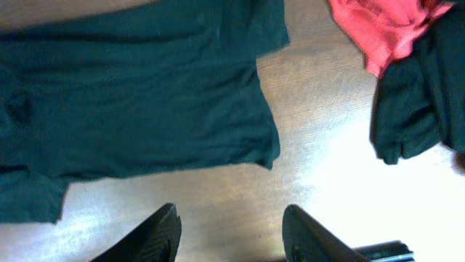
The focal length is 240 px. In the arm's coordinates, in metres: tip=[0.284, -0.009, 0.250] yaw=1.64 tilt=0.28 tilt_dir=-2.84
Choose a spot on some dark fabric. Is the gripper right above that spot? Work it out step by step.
Dark fabric: at (133, 100)
Spot straight below the gripper: (242, 126)
Error right in the image: about -0.164 m
Error up in the image: about 0.036 m
Image right, in the arm's axes = (cos(yaw), sin(yaw)) = (cos(1.64), sin(1.64)) = (-0.069, 0.998)
Image up, in the arm's axes = (-sin(yaw), cos(yaw)) = (-0.998, -0.069)
Move = error right * image right + error up * image up = -0.164 * (-0.069, 0.998) + 0.036 * (-0.998, -0.069) = (-0.025, -0.166) m
Goal = tip + move = (0.284, -0.009) + (-0.025, -0.166) = (0.259, -0.175) m
Length of the move = sqrt((-0.025)^2 + (-0.166)^2) = 0.168 m
Lined up (within 0.02 m)? 0.168 >= 0.02, so no
